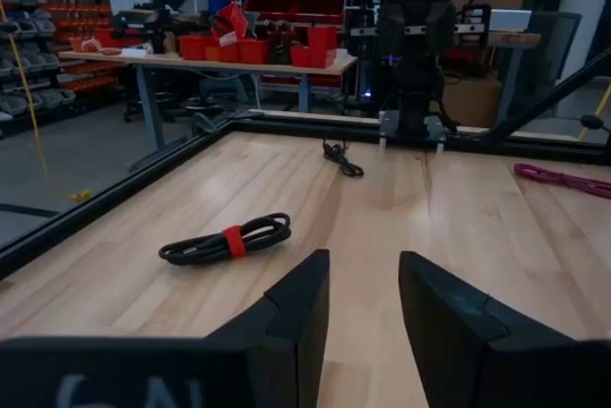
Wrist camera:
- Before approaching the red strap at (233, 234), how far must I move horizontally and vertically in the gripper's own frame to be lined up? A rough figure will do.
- 0.11 m to the left, 0.09 m down
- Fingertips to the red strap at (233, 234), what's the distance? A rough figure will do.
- 0.28 m
